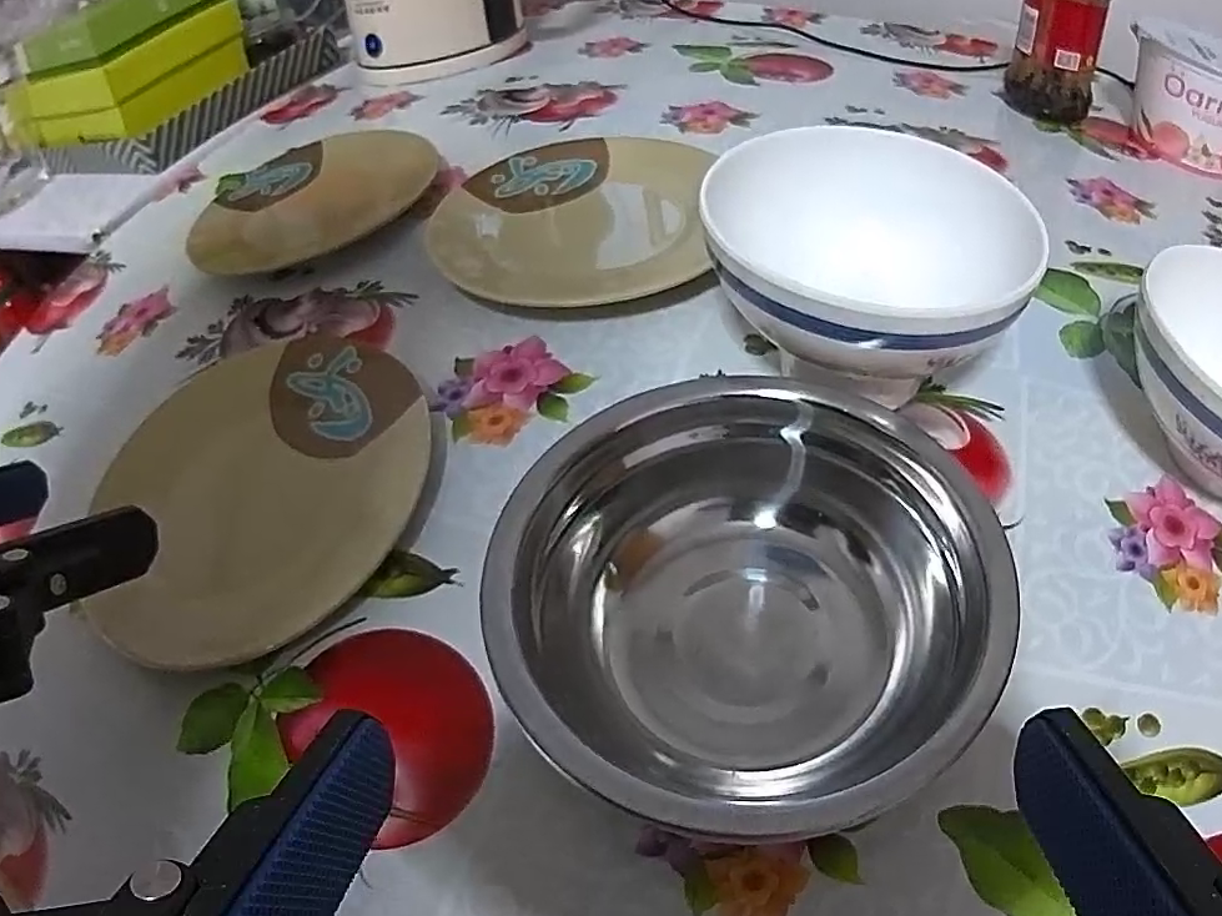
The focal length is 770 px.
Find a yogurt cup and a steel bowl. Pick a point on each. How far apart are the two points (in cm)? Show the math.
Yogurt cup: at (1202, 90), depth: about 37.1 cm
Steel bowl: at (752, 603), depth: about 21.7 cm
Offset across the image: about 43.3 cm
Depth offset = 37.1 - 21.7 = 15.4 cm
Distance = sqrt(offset across the image^2 + depth offset^2) = sqrt(43.3^2 + 15.4^2) = 46.0 cm
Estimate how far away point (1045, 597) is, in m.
0.217
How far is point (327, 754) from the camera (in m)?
0.090
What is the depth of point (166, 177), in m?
0.461
